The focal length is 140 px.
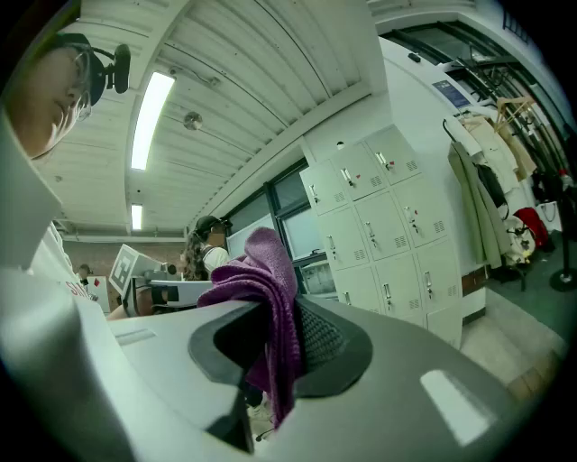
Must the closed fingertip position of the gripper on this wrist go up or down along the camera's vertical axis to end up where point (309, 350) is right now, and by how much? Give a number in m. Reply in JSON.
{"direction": "down", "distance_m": 0.031}

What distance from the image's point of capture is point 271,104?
4.501ft

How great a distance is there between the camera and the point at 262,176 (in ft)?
7.67

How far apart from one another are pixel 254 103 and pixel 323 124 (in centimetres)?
95.8

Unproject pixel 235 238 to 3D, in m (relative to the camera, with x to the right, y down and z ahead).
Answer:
(-1.210, 0.257, 3.117)

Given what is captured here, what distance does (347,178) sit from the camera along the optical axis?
98.2cm

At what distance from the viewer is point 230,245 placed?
3219mm

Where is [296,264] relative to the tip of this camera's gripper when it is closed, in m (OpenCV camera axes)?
(0.157, 0.535, 2.012)

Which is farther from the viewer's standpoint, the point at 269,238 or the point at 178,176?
the point at 178,176

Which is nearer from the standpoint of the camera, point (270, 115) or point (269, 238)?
point (269, 238)

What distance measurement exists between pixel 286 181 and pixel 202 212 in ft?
8.11

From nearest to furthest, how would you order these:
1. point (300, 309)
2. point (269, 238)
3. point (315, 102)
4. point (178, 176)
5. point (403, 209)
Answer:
1. point (300, 309)
2. point (269, 238)
3. point (403, 209)
4. point (315, 102)
5. point (178, 176)

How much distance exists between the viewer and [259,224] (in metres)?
2.68

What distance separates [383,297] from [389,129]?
50.39 inches

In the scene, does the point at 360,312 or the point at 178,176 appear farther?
the point at 178,176

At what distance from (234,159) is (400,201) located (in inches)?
93.47

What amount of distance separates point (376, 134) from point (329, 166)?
0.47m

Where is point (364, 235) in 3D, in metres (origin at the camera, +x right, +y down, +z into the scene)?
(0.560, 0.052, 0.901)

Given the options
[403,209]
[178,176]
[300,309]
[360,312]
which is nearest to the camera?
[360,312]

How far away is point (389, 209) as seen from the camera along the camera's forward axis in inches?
32.08

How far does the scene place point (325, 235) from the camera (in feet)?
3.47

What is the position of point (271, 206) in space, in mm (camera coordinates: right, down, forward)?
(-265, -385, 2390)

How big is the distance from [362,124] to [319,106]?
0.67m

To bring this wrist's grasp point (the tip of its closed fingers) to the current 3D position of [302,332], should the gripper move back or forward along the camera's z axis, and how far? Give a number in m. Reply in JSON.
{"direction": "back", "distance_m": 0.020}

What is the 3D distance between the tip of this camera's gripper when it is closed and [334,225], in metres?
1.00

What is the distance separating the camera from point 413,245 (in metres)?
0.71

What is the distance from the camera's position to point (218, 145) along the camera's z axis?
1737 mm
